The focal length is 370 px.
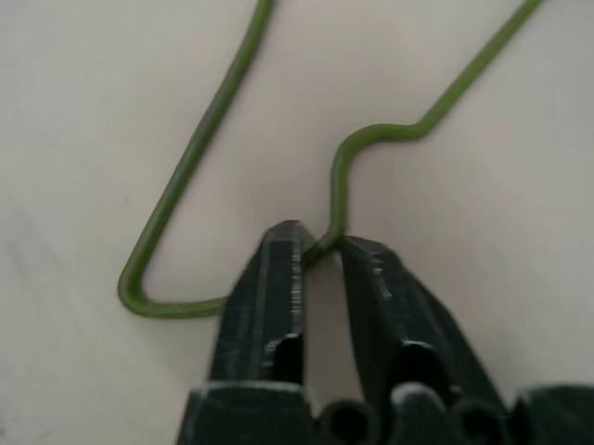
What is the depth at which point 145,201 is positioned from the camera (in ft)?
0.356

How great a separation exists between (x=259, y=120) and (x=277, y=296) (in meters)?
0.069

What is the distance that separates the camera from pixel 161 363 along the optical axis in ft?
0.339

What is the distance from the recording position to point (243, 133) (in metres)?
0.115

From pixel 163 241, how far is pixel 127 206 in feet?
0.049

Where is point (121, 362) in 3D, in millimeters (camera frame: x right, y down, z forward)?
(-49, 41, 105)

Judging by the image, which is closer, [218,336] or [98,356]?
[218,336]

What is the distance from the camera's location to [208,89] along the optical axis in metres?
0.115

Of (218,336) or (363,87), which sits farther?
(363,87)

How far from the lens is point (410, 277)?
72 mm

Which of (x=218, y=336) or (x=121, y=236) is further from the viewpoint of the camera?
(x=121, y=236)

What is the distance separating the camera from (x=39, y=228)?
0.106 meters

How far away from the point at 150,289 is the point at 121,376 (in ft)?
0.083

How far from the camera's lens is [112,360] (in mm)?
105

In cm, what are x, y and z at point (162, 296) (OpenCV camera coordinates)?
(-3.8, 2.2, 10.7)

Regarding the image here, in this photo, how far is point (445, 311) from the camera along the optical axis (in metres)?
0.067

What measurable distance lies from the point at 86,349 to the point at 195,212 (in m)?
0.049

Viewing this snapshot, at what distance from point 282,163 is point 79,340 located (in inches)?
3.10

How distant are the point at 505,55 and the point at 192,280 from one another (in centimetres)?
13.5

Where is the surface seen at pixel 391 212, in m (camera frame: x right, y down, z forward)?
(0.031, -0.003, 0.115)

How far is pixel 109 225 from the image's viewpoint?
107 millimetres
